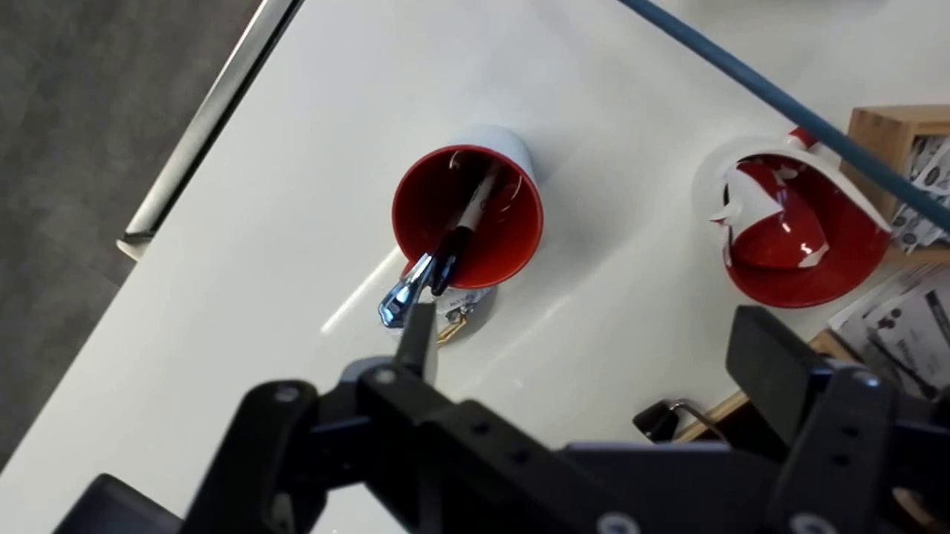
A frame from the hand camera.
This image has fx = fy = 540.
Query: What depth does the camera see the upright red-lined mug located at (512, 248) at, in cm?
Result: About 34.9 centimetres
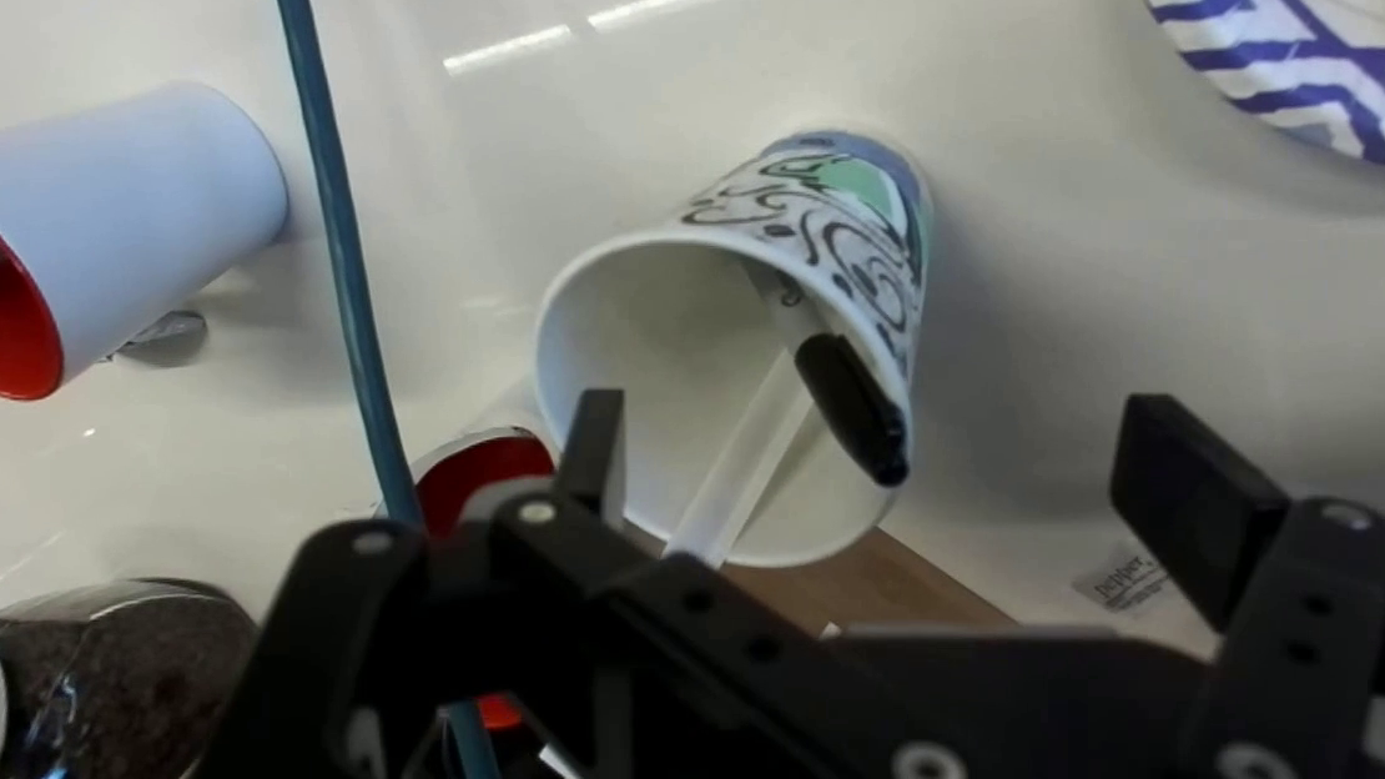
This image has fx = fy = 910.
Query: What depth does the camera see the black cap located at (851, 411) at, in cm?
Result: About 18.1 centimetres
